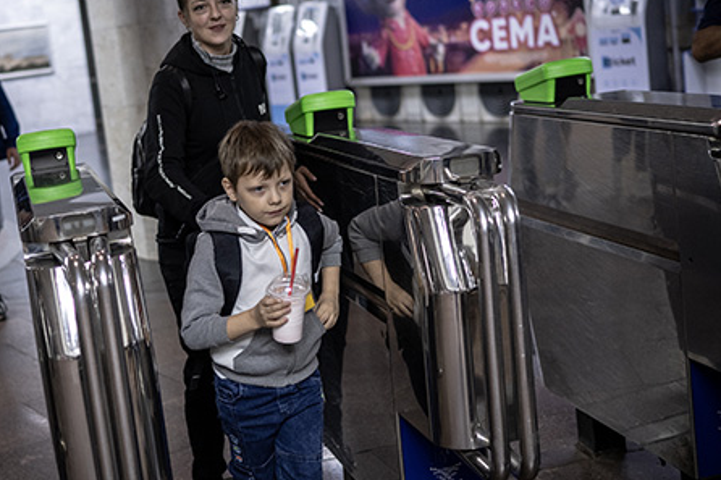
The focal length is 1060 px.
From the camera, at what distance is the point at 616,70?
10511mm

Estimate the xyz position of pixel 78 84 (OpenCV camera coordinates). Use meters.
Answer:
(-5.28, -2.91, 19.38)

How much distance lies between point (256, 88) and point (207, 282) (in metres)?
0.79

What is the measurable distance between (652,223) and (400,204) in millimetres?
878

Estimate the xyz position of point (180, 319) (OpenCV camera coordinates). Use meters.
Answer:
(-0.48, 0.21, 2.78)

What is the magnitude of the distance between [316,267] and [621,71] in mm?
8392

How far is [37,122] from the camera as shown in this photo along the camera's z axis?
19088 millimetres

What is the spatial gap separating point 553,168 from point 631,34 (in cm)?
727

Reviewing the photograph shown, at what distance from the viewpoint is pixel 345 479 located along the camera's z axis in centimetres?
348

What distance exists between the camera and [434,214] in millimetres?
2339

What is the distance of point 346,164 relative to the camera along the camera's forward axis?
282cm

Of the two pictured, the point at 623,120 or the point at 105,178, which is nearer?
the point at 623,120

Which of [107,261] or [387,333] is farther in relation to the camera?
[387,333]

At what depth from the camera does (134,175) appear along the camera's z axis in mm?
3114

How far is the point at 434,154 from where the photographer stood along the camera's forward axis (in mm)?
2430

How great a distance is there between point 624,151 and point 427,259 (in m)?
0.95

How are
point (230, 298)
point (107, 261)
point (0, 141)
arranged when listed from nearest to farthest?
1. point (107, 261)
2. point (230, 298)
3. point (0, 141)

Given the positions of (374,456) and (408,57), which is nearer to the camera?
(374,456)

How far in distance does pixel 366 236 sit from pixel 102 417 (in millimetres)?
860

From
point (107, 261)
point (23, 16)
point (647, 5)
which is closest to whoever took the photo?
point (107, 261)

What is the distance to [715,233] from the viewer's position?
2.76m

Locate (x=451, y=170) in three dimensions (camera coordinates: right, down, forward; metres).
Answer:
(0.20, -0.16, 2.40)

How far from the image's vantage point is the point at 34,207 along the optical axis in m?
2.35
